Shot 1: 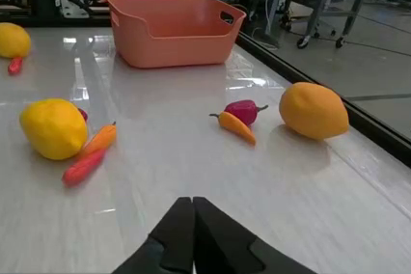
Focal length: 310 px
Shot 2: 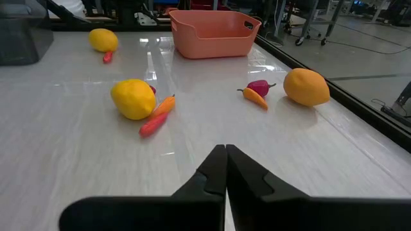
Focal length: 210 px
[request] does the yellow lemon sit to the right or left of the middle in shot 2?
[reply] left
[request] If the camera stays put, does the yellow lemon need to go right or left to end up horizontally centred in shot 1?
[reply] right
